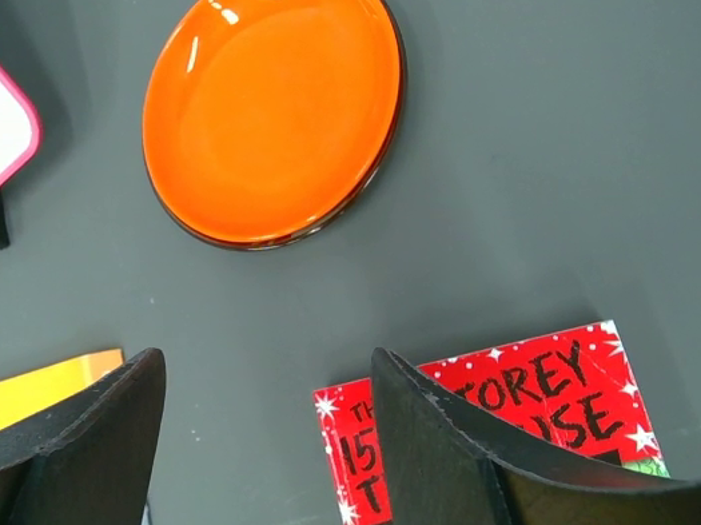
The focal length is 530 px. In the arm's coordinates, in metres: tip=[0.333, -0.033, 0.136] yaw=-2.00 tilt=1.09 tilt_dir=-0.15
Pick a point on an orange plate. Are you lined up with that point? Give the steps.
Orange plate: at (274, 103)
Where the gripper would land, going straight down: (384, 362)
Gap right in the image ≈ -0.052 m
Gap up in the image ≈ 0.137 m
Image right, in the arm's axes = (cos(yaw), sin(yaw)) = (cos(-2.00), sin(-2.00)) = (-0.416, -0.909)
Image up, in the arm's axes = (-sin(yaw), cos(yaw)) = (0.909, -0.416)
Move = gap right × image right + gap up × image up = -0.052 × (-0.416, -0.909) + 0.137 × (0.909, -0.416) = (0.146, -0.010) m
New position = tip + move = (0.333, -0.033) + (0.146, -0.010) = (0.479, -0.043) m
Distance to move = √(0.146² + (-0.010)²) = 0.146 m
Lined up (within 0.02 m)? 0.146 ≥ 0.02, so no
